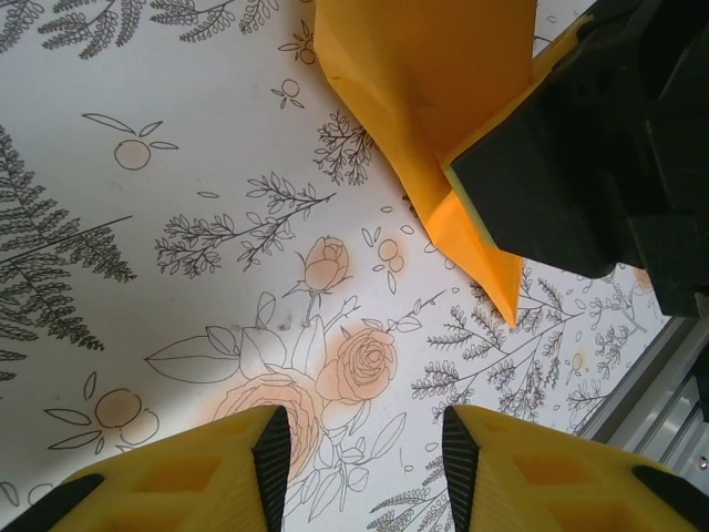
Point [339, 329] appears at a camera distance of 149 mm.
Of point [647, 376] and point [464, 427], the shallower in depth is point [464, 427].
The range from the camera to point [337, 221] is 148 mm.
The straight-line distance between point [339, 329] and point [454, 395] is 65 mm.
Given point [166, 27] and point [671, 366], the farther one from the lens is point [671, 366].
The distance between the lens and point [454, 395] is 181 mm.
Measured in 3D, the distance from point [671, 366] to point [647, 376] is 37 mm.
